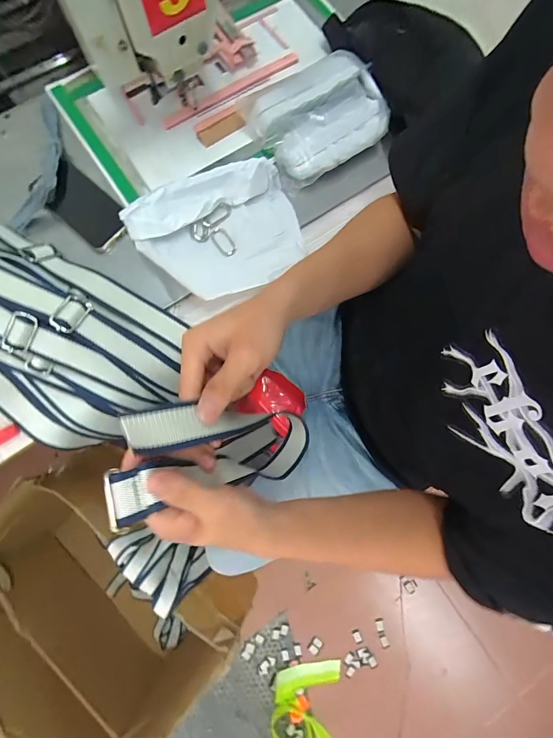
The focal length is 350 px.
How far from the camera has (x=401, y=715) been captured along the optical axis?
1006mm

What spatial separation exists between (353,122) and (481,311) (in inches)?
12.42

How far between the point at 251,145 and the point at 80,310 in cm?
34.0

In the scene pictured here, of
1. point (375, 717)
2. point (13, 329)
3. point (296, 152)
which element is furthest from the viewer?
point (375, 717)

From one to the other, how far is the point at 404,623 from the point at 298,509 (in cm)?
102.5

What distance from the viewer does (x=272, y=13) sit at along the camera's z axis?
1.820 feet

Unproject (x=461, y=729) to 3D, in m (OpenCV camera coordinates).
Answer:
(0.531, 1.034, 0.992)

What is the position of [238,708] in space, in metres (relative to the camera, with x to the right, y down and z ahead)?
(-0.110, 0.994, 1.011)

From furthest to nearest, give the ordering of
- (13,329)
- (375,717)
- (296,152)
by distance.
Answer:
(375,717) → (296,152) → (13,329)

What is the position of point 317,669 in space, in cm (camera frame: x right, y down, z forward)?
(12.1, 89.4, 102.9)

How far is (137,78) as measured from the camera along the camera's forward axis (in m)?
0.407

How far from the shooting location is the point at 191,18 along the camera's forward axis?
36.8cm

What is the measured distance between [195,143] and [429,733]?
1565 mm

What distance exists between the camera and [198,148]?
1.643 ft

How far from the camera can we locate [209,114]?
1.669 ft

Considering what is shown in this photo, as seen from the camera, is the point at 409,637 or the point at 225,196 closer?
the point at 225,196

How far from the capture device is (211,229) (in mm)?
482

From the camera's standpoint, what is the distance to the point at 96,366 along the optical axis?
0.420 metres

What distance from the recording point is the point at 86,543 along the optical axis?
117.0cm

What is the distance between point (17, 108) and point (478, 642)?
64.88 inches

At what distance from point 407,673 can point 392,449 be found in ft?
3.153

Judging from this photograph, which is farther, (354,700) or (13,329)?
(354,700)

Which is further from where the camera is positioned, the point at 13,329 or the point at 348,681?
the point at 348,681
